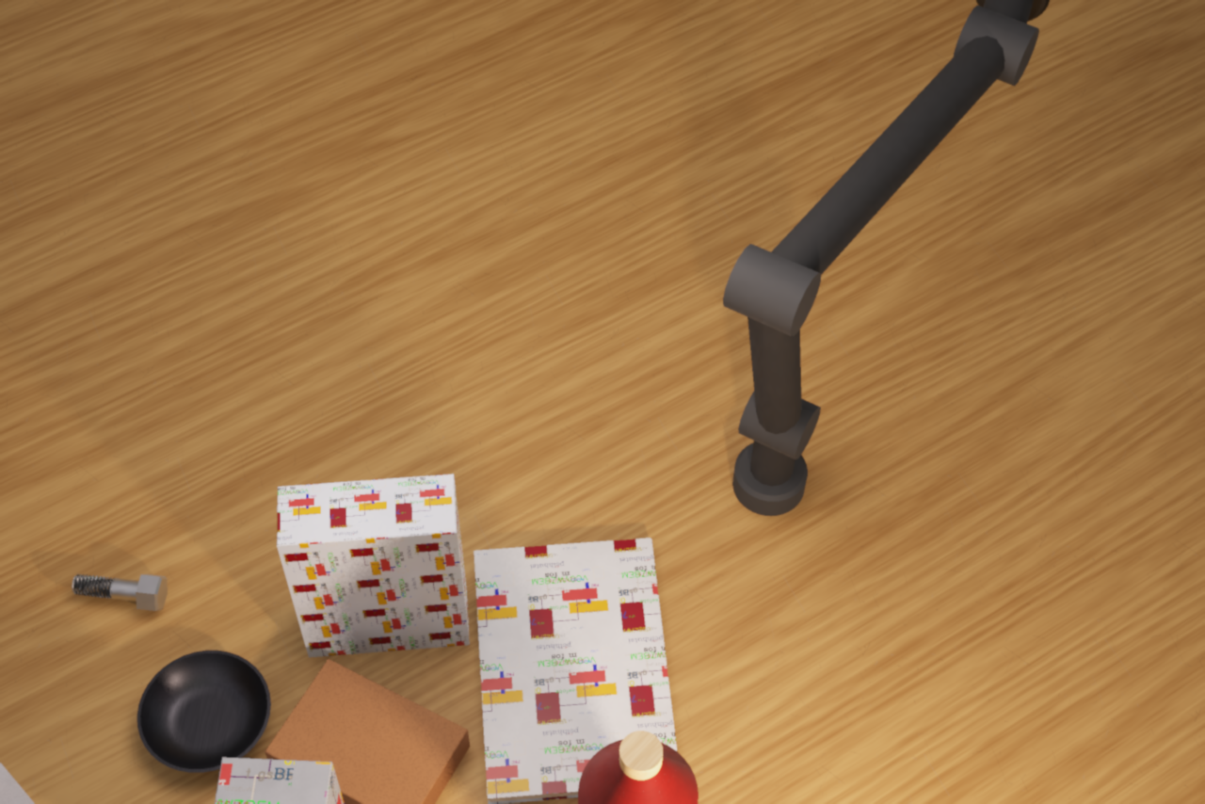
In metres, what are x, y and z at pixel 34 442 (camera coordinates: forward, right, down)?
(1.731, -0.555, 0.039)

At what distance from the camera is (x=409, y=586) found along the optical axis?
151.2 centimetres

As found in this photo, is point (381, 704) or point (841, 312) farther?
point (841, 312)

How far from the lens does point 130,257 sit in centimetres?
186.2

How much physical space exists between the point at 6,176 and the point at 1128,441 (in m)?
1.212

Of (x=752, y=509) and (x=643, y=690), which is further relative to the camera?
(x=752, y=509)

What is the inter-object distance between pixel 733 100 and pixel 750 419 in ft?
1.758

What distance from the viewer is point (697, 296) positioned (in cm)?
184.1

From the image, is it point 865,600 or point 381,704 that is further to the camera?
point 865,600

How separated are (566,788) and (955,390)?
1.891ft

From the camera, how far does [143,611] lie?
162.9cm

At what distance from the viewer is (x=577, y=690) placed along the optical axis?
5.162 feet

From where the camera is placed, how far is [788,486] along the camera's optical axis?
65.79 inches

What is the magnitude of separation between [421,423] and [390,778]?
0.387 m

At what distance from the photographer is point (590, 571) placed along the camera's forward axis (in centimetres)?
164.1

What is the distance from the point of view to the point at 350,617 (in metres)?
1.547

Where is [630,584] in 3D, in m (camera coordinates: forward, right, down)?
(1.634, 0.026, 0.168)
